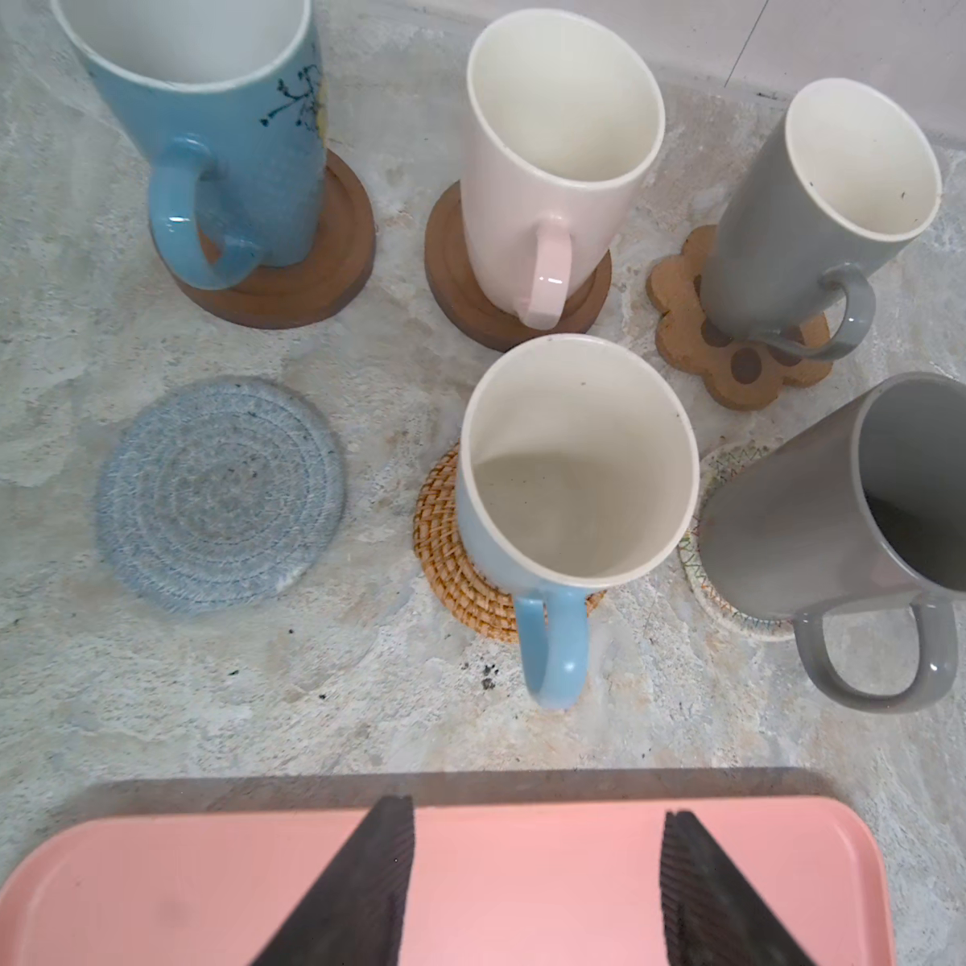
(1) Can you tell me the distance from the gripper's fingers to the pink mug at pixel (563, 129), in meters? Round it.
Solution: approx 0.26 meters
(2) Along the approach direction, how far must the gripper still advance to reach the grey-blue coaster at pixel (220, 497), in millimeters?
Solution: About 171 millimeters.
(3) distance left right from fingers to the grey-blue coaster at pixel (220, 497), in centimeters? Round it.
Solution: Close to 14 centimeters to the left.
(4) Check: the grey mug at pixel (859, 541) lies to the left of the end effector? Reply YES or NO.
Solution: NO
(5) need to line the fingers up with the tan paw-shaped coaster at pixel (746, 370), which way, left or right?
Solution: Looks like right.
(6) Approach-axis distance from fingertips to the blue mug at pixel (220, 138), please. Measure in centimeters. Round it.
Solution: Roughly 17 centimeters.
